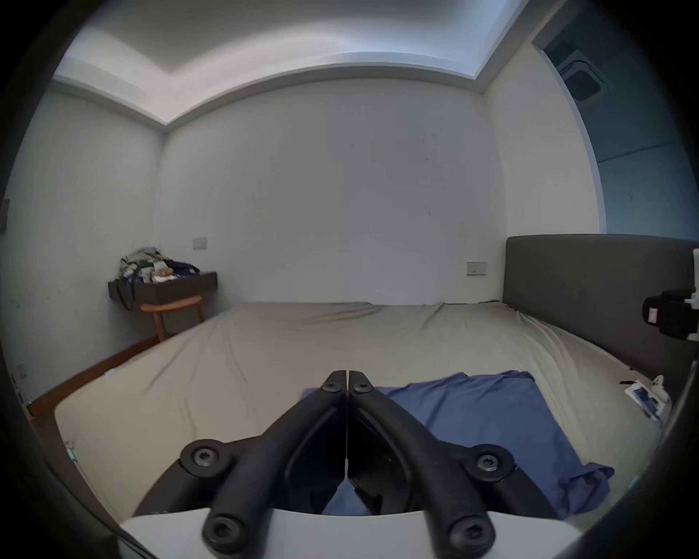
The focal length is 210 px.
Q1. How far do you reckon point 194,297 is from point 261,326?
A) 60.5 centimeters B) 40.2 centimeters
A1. A)

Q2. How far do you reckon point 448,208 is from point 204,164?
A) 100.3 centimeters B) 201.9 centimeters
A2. B)

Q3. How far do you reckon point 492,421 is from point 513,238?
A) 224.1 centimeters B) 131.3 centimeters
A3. B)

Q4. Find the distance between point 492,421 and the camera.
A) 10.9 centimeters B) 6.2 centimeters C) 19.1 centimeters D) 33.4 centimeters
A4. D)

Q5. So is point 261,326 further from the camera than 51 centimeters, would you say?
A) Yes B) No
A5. A)

